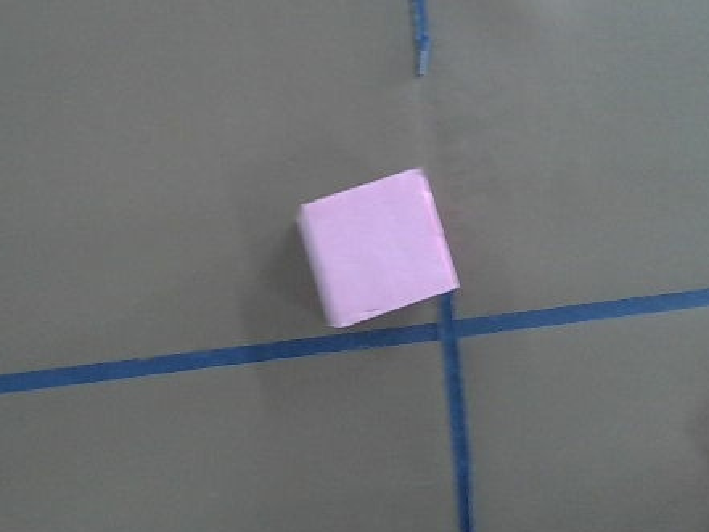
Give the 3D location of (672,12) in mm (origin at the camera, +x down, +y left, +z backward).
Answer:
(-149, -186, -439)

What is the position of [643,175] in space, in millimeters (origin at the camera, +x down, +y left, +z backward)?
(-51, -165, -430)

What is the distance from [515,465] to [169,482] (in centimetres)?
18.4

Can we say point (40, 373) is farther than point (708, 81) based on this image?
No

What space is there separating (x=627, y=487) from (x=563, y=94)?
0.729 feet

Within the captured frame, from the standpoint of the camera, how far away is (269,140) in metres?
0.405

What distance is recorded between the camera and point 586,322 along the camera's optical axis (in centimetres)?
42.1

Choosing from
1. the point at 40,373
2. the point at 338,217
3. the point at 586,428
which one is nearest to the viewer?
the point at 338,217

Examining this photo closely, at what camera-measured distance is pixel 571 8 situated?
0.431 meters

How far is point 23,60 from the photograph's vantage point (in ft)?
1.283

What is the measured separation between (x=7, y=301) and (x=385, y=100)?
22.8 centimetres

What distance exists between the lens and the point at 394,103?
1.361 feet

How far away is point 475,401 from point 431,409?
24mm

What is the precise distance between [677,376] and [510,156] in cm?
15.5

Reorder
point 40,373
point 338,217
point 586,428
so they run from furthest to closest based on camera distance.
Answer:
point 586,428, point 40,373, point 338,217

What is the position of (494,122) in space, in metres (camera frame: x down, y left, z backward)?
(-0.081, -0.079, -0.421)

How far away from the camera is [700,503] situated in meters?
0.421

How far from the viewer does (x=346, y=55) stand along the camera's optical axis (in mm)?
413

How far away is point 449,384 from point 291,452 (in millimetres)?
92

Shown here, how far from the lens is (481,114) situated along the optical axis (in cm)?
42.1

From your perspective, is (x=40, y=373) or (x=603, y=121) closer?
(x=40, y=373)

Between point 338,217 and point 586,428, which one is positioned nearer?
point 338,217

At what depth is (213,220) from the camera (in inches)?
15.69
